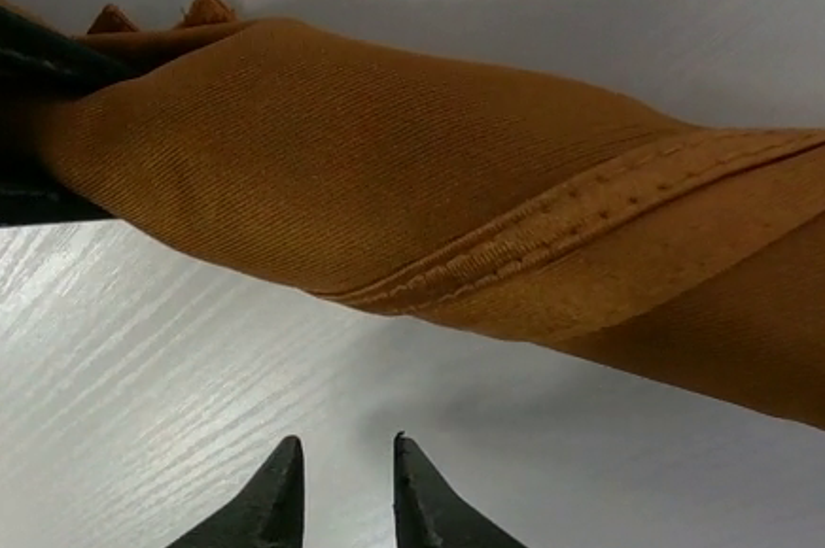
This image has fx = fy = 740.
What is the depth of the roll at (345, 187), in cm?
11.7
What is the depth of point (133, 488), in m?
0.206
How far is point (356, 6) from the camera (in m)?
0.124
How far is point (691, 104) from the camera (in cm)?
11.2
